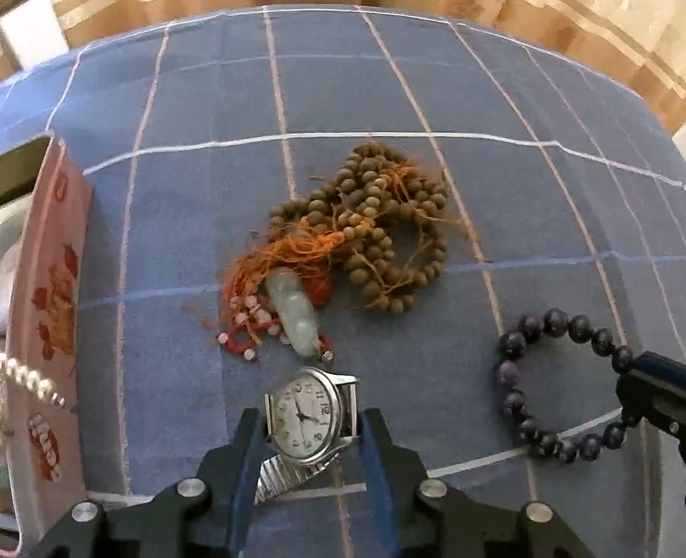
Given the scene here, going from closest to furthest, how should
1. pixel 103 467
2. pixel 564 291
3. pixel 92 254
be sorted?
1. pixel 103 467
2. pixel 92 254
3. pixel 564 291

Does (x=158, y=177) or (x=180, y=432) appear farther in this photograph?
(x=158, y=177)

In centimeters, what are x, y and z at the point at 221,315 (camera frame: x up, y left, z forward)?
(-1.5, 5.2, 14.8)

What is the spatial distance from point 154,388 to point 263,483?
0.061 meters

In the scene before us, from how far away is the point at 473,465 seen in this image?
13.4cm

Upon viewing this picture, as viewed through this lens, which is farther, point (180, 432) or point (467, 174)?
point (467, 174)

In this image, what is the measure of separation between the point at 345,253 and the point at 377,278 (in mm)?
16

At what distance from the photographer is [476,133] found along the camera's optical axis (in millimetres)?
219

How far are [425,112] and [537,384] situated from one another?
7.04 inches

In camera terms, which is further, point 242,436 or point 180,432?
point 180,432

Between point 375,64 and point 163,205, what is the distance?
0.612 ft

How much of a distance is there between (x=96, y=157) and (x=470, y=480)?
27.2 centimetres

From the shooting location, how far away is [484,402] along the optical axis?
0.147 meters

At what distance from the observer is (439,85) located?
23.8 centimetres

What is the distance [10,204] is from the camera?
0.156m

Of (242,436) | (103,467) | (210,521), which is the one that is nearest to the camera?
(210,521)

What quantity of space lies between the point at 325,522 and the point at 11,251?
227mm

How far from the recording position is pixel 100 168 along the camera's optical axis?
177mm

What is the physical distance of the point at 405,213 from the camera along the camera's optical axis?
0.511 ft

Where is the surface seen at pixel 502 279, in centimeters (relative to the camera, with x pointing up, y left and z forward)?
(0.1, -8.2, 17.4)

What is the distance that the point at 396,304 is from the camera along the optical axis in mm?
152

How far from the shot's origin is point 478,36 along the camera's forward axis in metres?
0.294

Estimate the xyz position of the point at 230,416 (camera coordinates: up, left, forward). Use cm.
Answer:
(-5.4, 4.5, 13.2)
